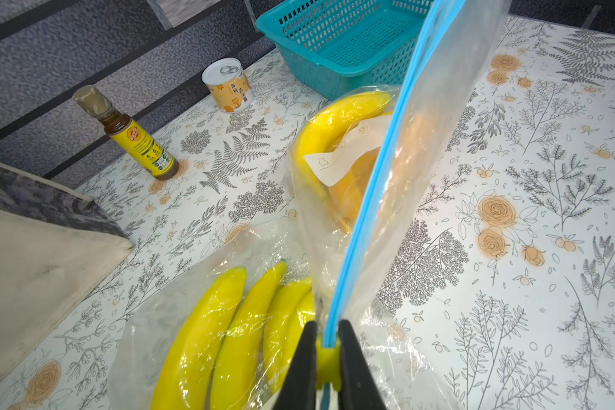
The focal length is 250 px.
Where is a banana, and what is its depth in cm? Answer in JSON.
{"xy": [185, 374], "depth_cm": 18.1}
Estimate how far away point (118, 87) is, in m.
0.453
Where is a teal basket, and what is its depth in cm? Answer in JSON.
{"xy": [343, 31], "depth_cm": 52.8}
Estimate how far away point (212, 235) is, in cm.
34.5
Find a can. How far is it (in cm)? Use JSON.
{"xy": [224, 78], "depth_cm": 43.6}
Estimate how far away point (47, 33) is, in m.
0.367
